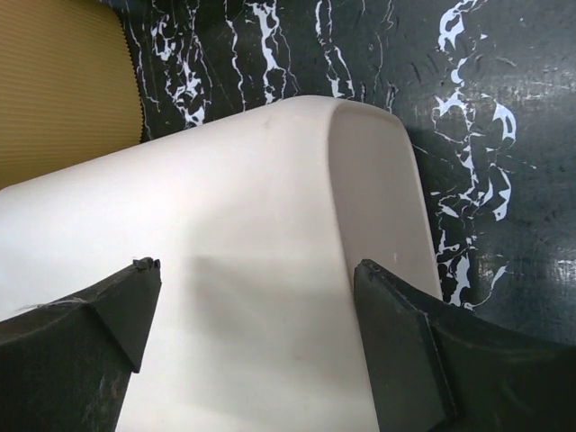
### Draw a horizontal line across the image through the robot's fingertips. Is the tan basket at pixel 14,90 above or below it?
above

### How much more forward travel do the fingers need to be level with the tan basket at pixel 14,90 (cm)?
21.8

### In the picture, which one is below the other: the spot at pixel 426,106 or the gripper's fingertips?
the gripper's fingertips

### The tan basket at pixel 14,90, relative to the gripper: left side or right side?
left

